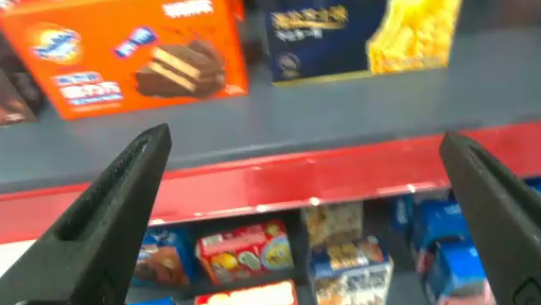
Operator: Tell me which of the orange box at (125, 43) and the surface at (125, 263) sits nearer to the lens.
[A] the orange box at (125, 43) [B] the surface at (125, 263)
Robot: B
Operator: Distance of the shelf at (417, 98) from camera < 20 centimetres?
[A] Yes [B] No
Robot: B
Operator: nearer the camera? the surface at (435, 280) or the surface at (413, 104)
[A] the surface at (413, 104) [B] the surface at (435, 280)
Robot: A
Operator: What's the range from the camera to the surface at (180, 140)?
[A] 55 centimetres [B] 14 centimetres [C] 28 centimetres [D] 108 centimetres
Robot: C
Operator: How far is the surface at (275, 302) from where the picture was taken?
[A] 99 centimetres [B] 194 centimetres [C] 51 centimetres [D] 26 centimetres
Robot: C
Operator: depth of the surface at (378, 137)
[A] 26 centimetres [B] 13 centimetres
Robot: A
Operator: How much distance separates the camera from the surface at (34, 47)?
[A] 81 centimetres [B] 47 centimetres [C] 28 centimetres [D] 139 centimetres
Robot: C
